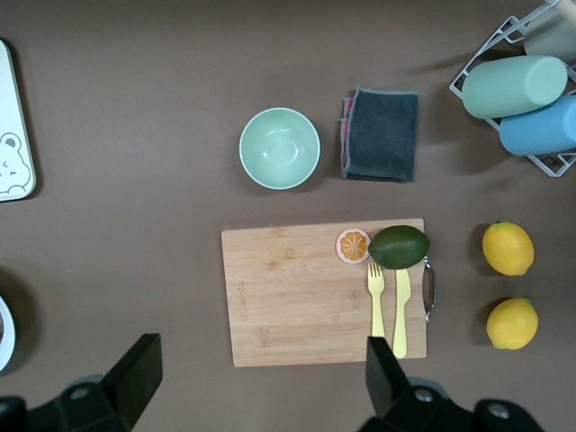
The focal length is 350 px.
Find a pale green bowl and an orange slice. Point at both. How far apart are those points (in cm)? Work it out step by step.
Pale green bowl: pixel (279, 139), depth ≈ 55.3 cm
Orange slice: pixel (353, 242), depth ≈ 56.3 cm
Offset across the image ≈ 20.2 cm
Depth offset = 56.3 - 55.3 = 1.0 cm
Straight-line distance = sqrt(offset across the image^2 + depth offset^2) = sqrt(20.2^2 + 1.0^2) = 20.2 cm
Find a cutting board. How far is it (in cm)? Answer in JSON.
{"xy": [301, 306], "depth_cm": 58.2}
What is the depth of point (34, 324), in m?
0.62
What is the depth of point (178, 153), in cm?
57.8
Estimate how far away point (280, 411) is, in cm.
61.7
